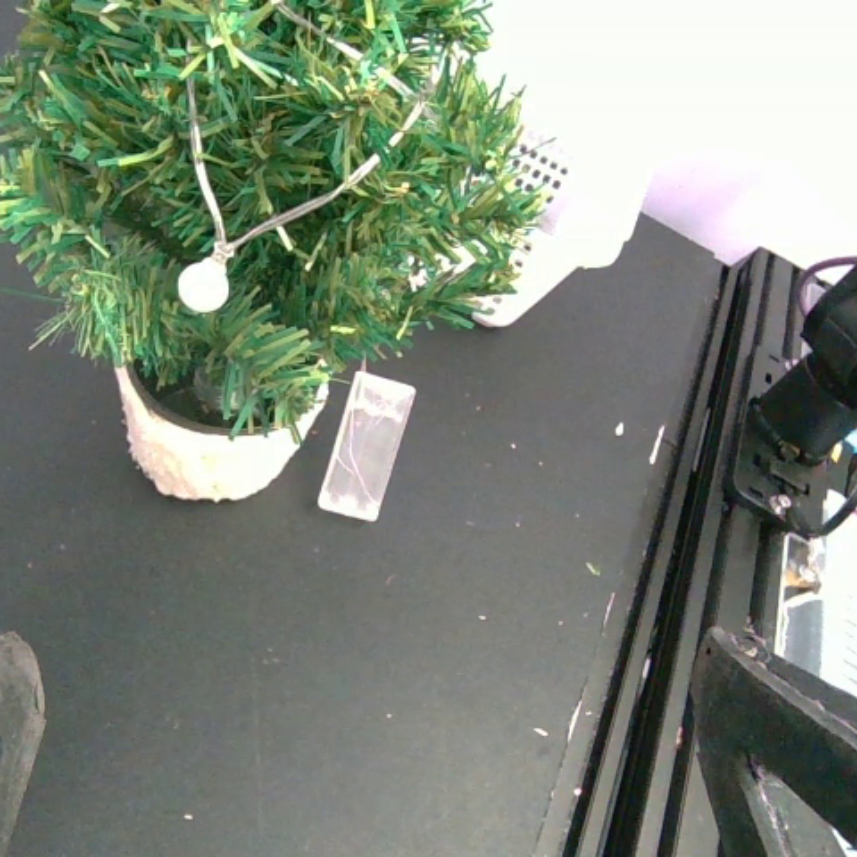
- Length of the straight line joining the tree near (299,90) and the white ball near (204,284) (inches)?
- 2.4 inches
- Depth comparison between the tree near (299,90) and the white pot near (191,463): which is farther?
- the white pot
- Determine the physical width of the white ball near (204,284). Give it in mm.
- 14 millimeters
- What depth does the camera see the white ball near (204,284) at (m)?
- 0.208 meters
